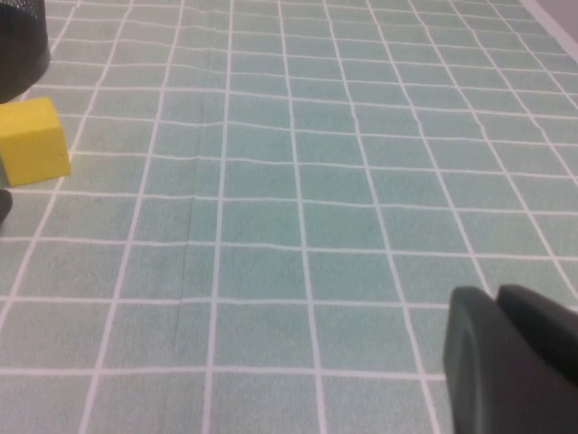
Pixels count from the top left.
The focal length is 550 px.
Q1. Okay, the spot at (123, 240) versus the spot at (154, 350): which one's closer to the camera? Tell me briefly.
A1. The spot at (154, 350) sits closer.

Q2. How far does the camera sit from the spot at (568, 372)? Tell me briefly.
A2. Approximately 9 centimeters.

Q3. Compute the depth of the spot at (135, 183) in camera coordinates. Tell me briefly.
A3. Estimated at 38 centimeters.

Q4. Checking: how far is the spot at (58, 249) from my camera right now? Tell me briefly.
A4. The spot at (58, 249) sits about 32 centimeters away.

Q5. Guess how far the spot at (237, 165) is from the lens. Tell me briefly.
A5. 41 centimeters, roughly.

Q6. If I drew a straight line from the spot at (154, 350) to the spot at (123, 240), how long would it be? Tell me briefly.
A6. 9 centimeters

